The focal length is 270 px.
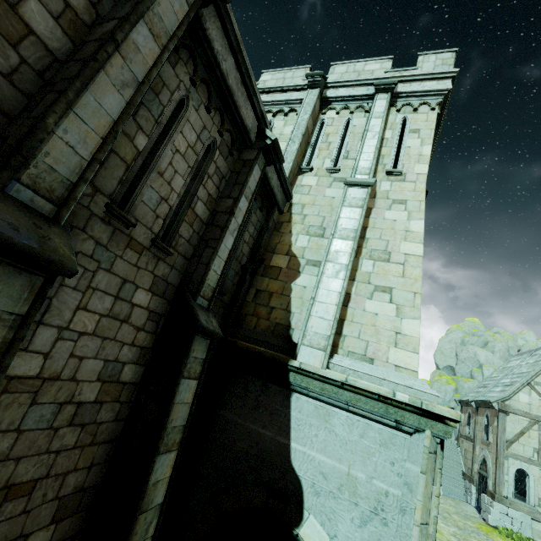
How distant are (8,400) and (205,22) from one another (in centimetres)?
597

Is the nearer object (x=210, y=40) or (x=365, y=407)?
(x=210, y=40)

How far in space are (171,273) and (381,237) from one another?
570 cm

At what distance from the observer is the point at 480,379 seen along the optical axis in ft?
106

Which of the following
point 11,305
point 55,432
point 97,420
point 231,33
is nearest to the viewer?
point 11,305

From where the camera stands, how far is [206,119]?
524cm

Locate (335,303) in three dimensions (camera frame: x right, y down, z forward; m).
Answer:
(1.57, 0.79, 6.57)

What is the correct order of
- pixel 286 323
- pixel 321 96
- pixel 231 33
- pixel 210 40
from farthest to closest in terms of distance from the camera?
pixel 321 96 > pixel 286 323 > pixel 231 33 > pixel 210 40

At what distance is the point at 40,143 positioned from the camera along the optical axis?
2.55 metres

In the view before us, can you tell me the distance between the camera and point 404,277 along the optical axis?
6910 millimetres

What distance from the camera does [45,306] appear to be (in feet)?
10.5

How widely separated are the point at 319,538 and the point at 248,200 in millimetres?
6900

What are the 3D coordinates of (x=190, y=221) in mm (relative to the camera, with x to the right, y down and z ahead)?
(-1576, -959, 5336)

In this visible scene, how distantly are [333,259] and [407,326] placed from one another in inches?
92.8

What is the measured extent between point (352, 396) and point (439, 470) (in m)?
1.90

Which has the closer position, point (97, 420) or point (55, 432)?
point (55, 432)

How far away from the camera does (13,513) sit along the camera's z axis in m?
3.14

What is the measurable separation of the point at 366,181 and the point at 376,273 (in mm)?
2796

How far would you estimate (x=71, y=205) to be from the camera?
2.88 m

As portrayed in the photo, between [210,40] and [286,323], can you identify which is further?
[286,323]

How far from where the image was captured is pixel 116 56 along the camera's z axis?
3.06m

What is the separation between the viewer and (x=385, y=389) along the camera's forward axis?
544 centimetres

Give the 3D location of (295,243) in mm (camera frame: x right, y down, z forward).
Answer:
(765, -817, 8297)
